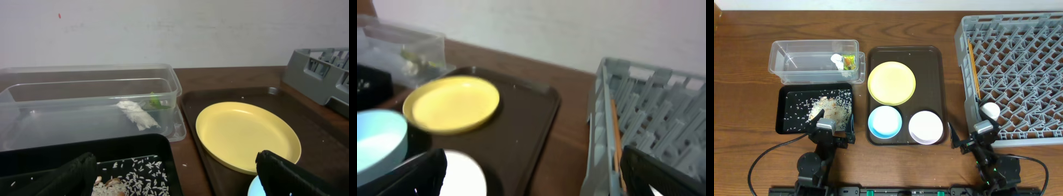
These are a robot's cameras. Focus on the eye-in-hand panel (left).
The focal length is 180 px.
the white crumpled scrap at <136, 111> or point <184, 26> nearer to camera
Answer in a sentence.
Depth-wise, of the white crumpled scrap at <136, 111> and point <184, 26>, the nearer is the white crumpled scrap at <136, 111>.
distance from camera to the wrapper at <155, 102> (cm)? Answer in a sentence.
The distance from the camera to the wrapper at <155, 102> is 28 centimeters.
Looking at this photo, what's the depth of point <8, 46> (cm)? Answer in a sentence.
Judging by eye, point <8, 46> is 49 centimeters from the camera.
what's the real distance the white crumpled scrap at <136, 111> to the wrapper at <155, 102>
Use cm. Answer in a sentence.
The white crumpled scrap at <136, 111> and the wrapper at <155, 102> sit about 3 centimeters from each other.
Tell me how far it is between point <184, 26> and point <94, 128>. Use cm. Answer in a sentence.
The Euclidean distance from point <184, 26> to point <94, 128> measures 42 centimeters.
